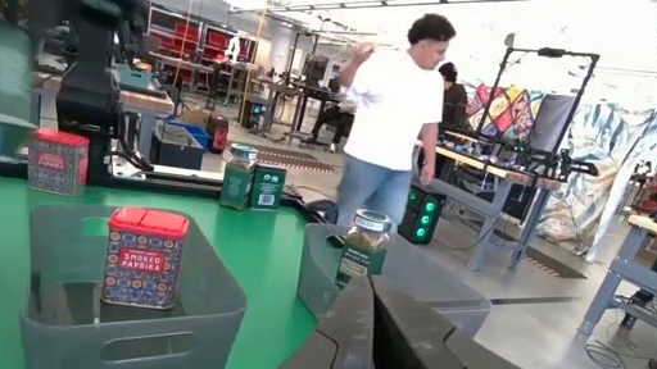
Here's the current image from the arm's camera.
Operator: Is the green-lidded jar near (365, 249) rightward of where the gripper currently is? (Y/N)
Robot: Y
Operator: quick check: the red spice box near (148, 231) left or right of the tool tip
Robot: For the red spice box near (148, 231), it's left.
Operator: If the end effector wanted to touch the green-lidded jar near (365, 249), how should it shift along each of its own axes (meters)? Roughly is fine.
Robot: It's 0.04 m to the right, 0.14 m down and 0.35 m forward in the gripper's frame.
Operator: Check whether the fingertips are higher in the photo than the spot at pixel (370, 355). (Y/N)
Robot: Y.
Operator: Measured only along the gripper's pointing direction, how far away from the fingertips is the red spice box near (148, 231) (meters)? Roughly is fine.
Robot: About 0.24 m.
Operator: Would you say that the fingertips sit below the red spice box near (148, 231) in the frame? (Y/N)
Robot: Y.
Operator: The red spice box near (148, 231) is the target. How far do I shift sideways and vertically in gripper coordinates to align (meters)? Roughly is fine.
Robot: To center the red spice box near (148, 231) on the tool axis, the gripper moves 0.16 m to the left and 0.07 m down.
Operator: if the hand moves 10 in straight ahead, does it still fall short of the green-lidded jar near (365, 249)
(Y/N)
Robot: Y
